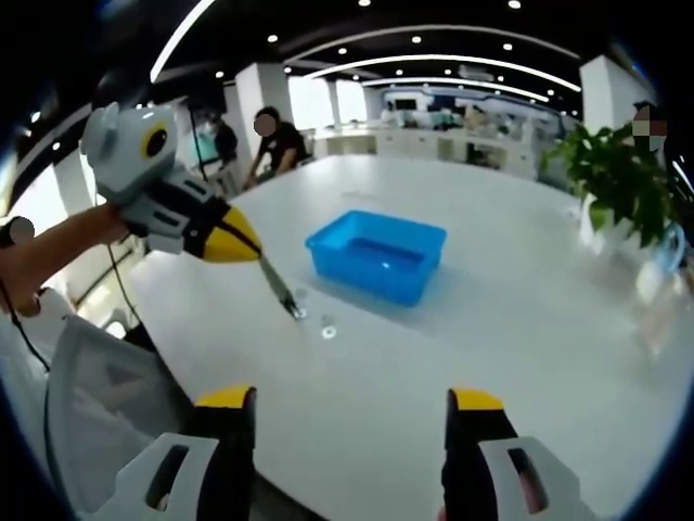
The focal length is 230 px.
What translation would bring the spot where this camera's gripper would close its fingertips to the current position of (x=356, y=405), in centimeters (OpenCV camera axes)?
(0.2, 5.8, 6.5)

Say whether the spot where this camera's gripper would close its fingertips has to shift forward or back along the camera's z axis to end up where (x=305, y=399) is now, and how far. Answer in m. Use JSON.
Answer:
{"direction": "forward", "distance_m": 0.073}

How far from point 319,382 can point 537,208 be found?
27.49 inches

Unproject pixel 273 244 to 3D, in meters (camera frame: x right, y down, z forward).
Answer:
(-0.152, -0.064, 0.441)

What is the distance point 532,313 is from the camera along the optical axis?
0.235 m

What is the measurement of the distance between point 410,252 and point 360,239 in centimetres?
9.3

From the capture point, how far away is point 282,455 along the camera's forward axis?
0.154 m

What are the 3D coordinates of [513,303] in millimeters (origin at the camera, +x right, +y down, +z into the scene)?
(223, 36, 254)

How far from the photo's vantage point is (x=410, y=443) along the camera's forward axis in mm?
155

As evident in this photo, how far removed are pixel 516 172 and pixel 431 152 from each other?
0.999 meters

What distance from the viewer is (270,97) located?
2605 millimetres

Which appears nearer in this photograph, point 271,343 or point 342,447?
point 342,447

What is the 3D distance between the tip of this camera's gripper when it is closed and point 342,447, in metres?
0.093

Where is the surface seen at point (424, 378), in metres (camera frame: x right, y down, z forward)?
(0.074, 0.100, 0.203)

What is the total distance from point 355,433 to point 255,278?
0.934 feet

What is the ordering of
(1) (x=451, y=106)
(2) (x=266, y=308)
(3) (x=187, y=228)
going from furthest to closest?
(1) (x=451, y=106), (2) (x=266, y=308), (3) (x=187, y=228)

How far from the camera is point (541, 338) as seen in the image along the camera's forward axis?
0.204 m

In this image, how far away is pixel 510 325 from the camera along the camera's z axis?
0.757ft

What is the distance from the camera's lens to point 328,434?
170 mm

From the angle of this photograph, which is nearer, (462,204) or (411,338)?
(411,338)

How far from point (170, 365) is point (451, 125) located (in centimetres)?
539.4

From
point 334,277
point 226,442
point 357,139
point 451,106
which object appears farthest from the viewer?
point 451,106

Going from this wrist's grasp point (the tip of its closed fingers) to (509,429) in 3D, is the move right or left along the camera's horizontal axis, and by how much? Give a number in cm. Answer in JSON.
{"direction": "right", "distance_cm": 5.4}

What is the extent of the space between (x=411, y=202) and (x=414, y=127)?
15.967 feet

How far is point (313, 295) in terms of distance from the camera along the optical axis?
1.027ft

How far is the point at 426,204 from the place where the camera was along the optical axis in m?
0.514

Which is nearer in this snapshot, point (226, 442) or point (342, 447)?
point (226, 442)
